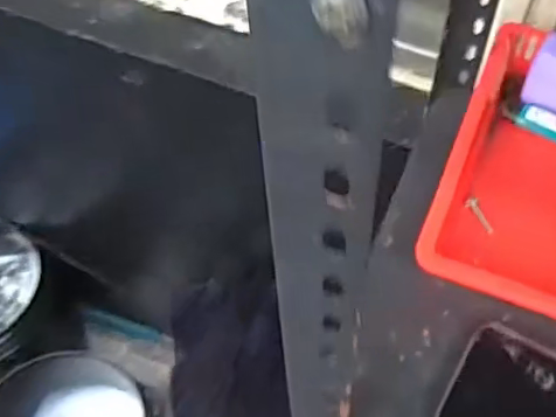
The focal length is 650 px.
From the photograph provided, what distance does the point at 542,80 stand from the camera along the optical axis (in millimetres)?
459

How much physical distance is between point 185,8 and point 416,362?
50.7 centimetres

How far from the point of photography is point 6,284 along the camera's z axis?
4.858 feet

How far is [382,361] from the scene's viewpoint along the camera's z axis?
371 mm

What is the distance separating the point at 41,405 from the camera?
144.8cm

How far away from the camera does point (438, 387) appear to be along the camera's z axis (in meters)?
0.36

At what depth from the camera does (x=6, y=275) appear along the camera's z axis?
4.890 feet

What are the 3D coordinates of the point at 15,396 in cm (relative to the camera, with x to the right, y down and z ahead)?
(-52.1, 37.9, 140.7)

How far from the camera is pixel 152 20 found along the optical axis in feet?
2.43

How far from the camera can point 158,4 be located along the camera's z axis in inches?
29.54

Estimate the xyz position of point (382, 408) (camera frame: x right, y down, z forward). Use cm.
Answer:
(5.8, 10.8, 35.2)

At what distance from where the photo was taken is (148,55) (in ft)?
2.40

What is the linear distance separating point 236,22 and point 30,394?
104.1cm

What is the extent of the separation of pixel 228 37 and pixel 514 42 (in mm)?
330

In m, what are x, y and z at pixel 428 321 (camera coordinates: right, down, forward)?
(0.091, 0.068, 0.386)
